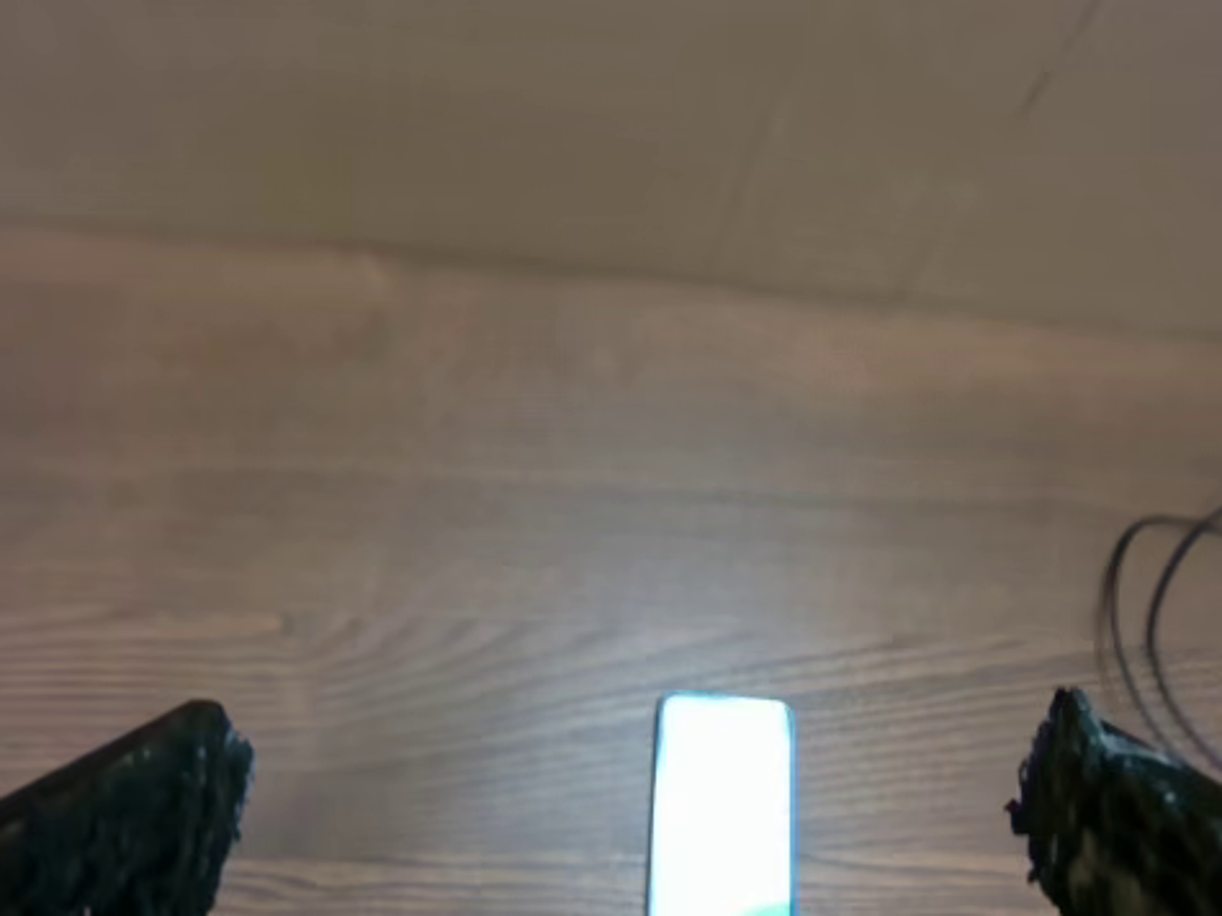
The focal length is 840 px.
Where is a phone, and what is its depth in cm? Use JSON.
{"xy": [724, 783], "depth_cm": 45.0}
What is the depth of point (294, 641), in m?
0.455
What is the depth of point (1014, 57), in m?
0.451
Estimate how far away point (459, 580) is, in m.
0.485
